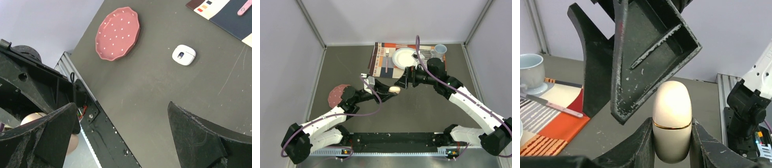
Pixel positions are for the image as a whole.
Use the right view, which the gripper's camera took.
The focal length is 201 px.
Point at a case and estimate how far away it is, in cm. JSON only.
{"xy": [672, 120], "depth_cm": 10.5}
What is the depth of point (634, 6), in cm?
13.8
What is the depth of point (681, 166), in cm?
44.9
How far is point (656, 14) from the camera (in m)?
0.147
